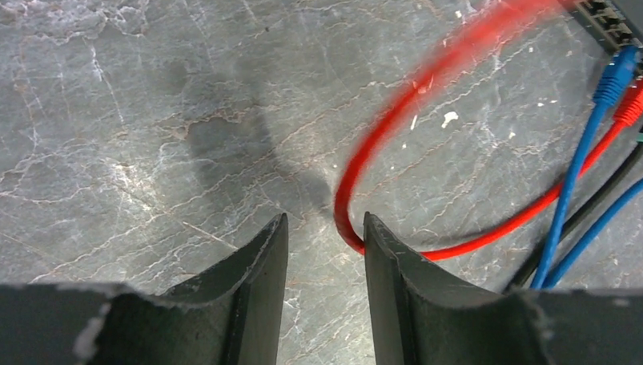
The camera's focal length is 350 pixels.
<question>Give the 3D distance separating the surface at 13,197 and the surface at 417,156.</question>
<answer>17.7 centimeters</answer>
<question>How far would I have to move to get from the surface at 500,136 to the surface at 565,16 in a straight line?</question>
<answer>7.8 centimeters</answer>
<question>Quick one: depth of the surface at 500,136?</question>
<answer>19.8 centimeters</answer>
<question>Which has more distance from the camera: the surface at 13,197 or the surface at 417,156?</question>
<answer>The surface at 417,156</answer>
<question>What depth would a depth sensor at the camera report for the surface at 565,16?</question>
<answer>19.4 centimeters</answer>
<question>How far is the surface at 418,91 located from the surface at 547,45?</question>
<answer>8.9 centimeters</answer>
